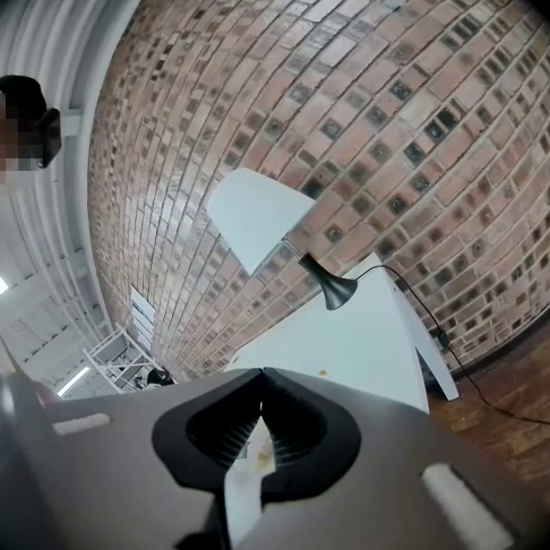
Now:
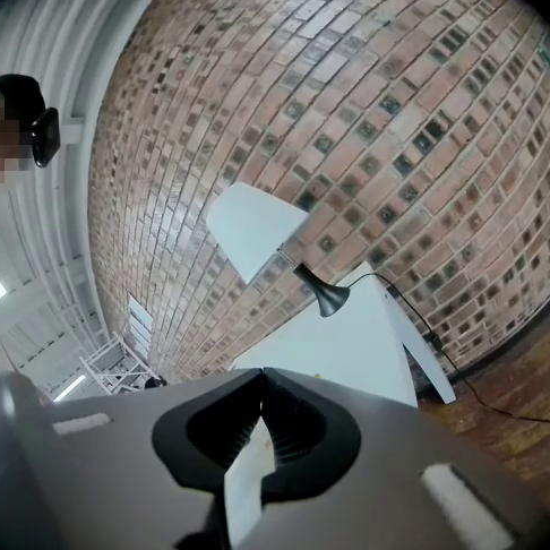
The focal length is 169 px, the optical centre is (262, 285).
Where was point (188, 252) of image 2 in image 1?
[189, 243]
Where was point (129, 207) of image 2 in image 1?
[129, 197]
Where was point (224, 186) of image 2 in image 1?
[226, 172]
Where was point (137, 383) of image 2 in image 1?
[140, 373]
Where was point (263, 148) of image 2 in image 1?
[267, 133]
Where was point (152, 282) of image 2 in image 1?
[153, 273]
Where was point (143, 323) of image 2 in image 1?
[145, 314]
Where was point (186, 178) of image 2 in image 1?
[186, 165]
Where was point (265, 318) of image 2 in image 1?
[268, 310]
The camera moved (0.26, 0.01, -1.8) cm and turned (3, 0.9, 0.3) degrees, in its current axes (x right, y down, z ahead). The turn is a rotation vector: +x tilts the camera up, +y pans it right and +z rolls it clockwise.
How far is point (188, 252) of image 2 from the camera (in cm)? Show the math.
Match in image 1: (189, 243)
Lens distortion: small
Without the rotation = (189, 243) rotated by (-3, -0.9, -0.3) degrees = (186, 252)
Parallax in x = 186 - 188 = -2 px, too small to triangulate
Depth ~ 69.1 cm
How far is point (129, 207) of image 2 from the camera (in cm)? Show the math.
Match in image 1: (129, 197)
Lens distortion: too large to triangulate
Depth ~ 72.7 cm
